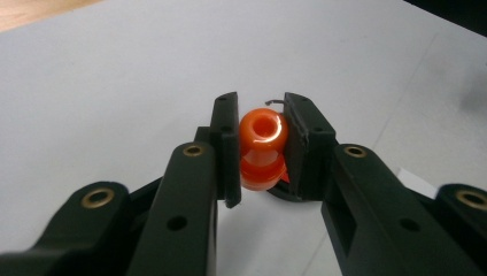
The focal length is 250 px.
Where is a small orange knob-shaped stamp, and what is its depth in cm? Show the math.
Location: (262, 123)
Opposite edges: (263, 108), (263, 190)
Apparent span = 190 - 108 = 82 px
Real span ≈ 3.6 cm
Distance from the camera = focal length * real span / apparent span = 250 * 3.6 / 82 = 11.0 cm
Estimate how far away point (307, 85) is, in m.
0.24
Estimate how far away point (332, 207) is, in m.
0.08
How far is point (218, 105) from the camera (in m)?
0.10
